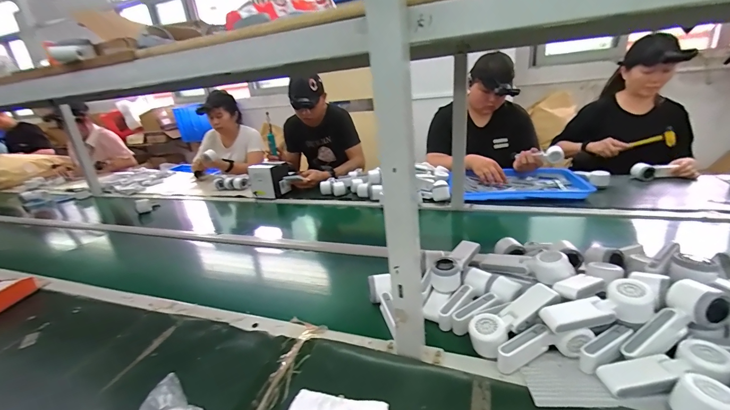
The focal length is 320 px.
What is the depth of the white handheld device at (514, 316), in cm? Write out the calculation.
Endpoints: (474, 349), (545, 285)
True size: about 16.4 cm
Size in the image = sqrt((545 - 474)^2 + (349 - 285)^2) = 96 px
Depth = focal length * true size / size in the image = 320 * 16.4 / 96 = 54.7 cm
